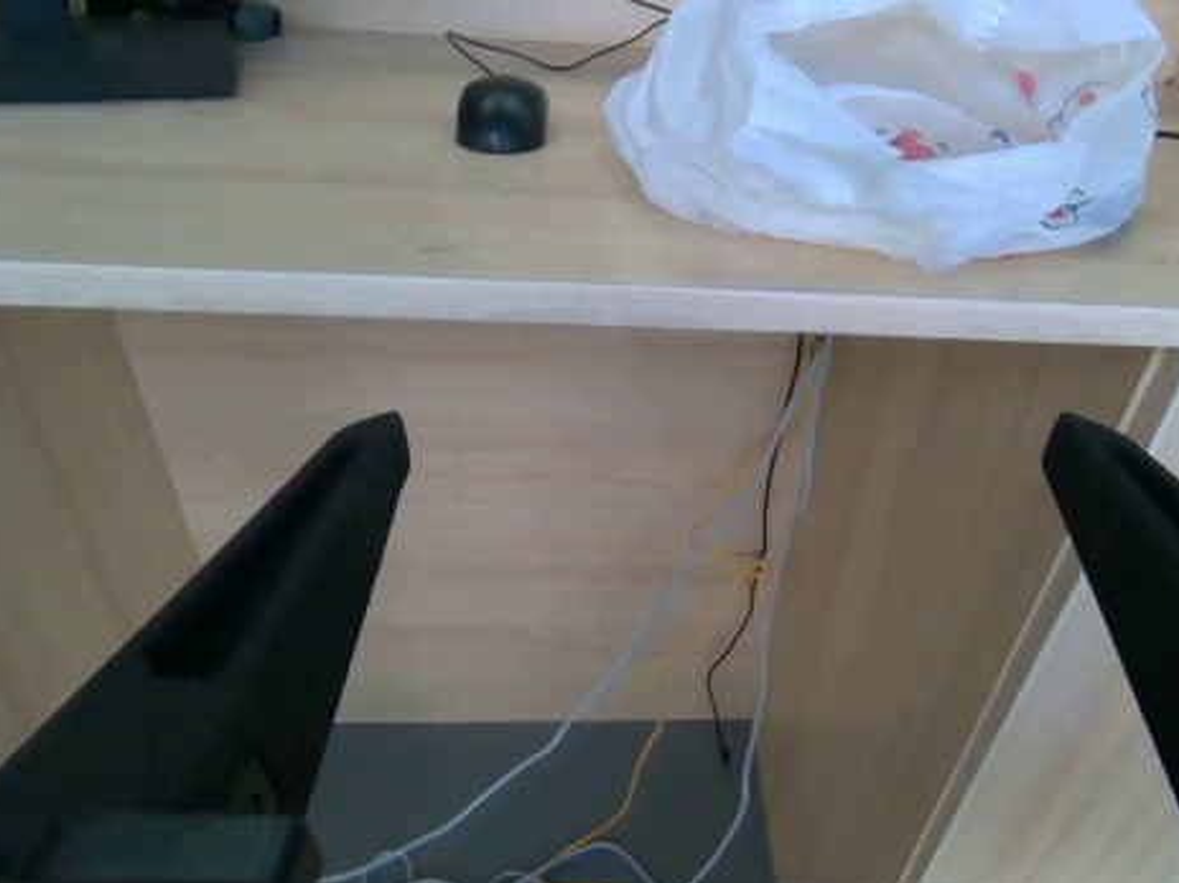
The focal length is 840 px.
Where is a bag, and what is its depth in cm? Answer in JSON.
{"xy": [902, 115], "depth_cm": 56.0}
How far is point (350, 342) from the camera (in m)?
0.896
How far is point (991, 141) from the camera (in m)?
0.553
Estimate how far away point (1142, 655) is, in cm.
10.7
